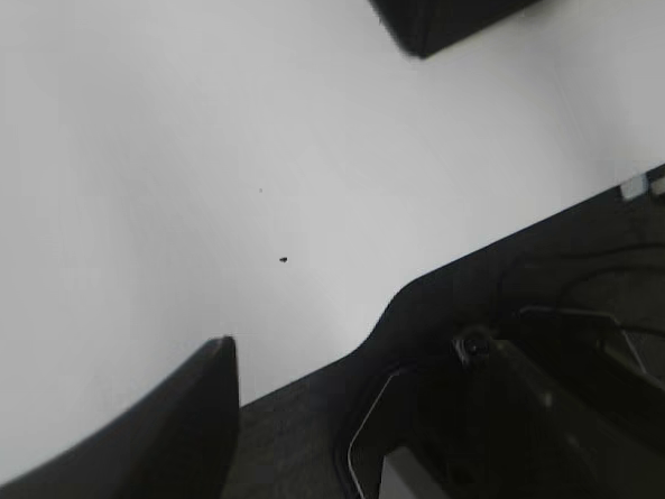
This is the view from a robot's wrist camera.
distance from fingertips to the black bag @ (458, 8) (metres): 0.307
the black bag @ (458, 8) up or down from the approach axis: up
